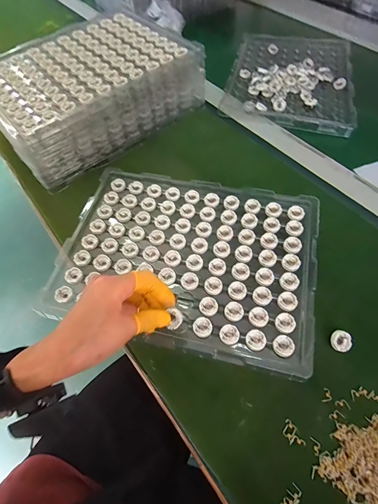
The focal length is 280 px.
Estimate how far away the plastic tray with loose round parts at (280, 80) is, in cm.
61.7
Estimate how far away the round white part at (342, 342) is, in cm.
32.8
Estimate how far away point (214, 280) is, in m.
0.39
